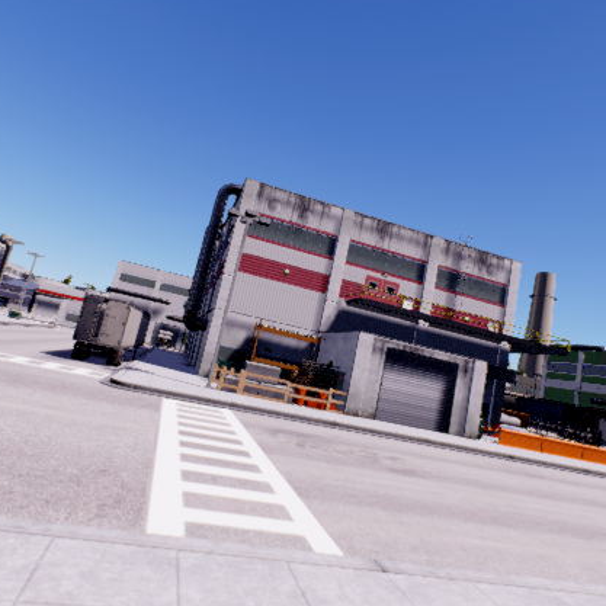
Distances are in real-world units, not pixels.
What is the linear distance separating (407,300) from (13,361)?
89.6 ft

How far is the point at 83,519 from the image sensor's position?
629cm

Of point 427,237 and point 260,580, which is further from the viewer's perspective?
point 427,237

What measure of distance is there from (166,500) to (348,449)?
9.97m

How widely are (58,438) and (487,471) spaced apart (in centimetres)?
1572

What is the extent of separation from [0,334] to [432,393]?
102 ft

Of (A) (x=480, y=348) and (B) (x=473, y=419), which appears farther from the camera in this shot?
(A) (x=480, y=348)

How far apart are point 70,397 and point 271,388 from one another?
12.4 m

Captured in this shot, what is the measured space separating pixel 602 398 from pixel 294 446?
260 ft

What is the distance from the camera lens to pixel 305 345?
35210 millimetres

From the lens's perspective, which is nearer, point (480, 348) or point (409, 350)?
point (409, 350)

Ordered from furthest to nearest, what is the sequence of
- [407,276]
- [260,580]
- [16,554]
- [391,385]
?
1. [407,276]
2. [391,385]
3. [260,580]
4. [16,554]

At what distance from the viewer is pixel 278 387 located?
26415mm

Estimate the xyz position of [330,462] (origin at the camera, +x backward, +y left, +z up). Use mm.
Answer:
(-13665, -803, -4621)

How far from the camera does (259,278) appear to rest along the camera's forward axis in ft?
113

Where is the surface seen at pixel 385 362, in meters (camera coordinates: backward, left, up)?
(-28.54, -5.06, -3.64)

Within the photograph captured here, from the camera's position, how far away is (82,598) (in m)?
4.09

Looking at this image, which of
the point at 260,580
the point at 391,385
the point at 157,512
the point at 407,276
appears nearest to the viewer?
the point at 260,580

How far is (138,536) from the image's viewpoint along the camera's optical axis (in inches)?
214

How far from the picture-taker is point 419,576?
6.14 meters

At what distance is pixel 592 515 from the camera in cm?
1436

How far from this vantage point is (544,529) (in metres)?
11.2

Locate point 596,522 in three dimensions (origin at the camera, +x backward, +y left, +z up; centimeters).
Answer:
(-1341, -830, -620)
